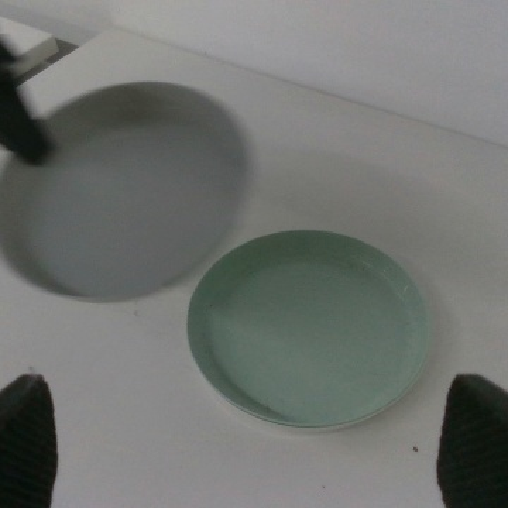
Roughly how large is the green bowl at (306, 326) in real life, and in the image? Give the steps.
True span ≈ 18.3 cm
Edge pixels: (188, 329), (428, 329)
Apparent span = 428 − 188 = 240 px
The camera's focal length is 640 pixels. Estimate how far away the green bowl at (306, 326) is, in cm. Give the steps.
Depth = focal length × true span / apparent span = 640 × 18.3 / 240 = 48.8 cm
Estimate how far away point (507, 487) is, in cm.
9.5
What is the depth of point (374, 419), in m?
0.449
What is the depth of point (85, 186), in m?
0.456
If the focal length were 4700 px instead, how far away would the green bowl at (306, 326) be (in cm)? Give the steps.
Depth = focal length × true span / apparent span = 4700 × 18.3 / 240 = 358.4 cm
